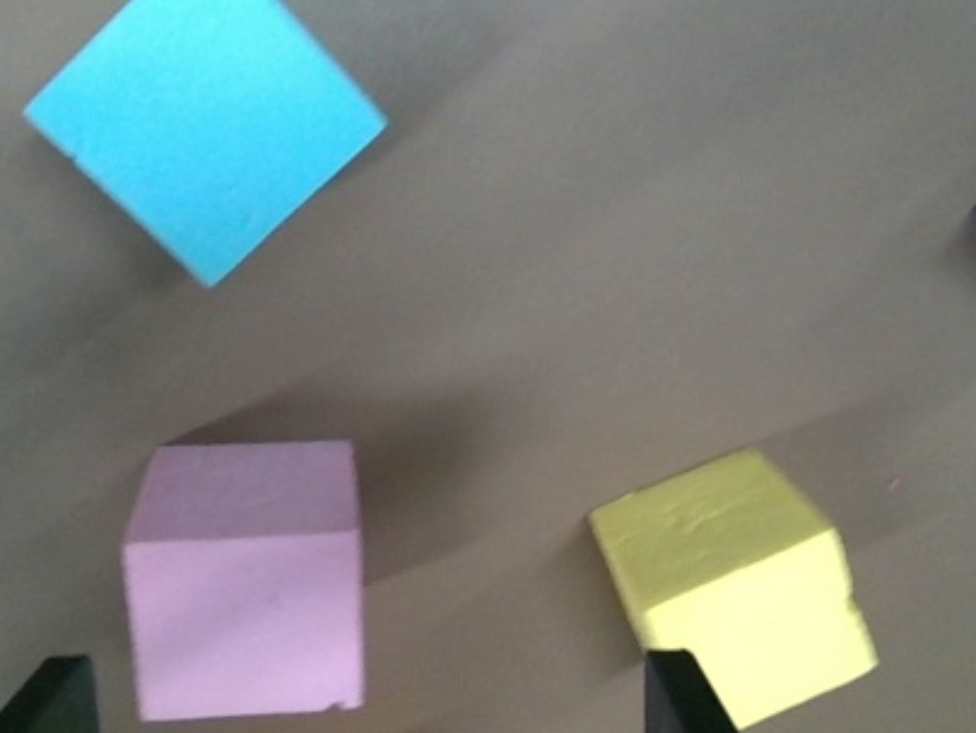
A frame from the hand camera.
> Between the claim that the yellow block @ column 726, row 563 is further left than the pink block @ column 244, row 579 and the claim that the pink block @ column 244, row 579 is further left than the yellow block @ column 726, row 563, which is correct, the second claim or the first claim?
the second claim
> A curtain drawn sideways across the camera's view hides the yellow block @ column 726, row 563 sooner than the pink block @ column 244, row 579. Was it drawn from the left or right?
right
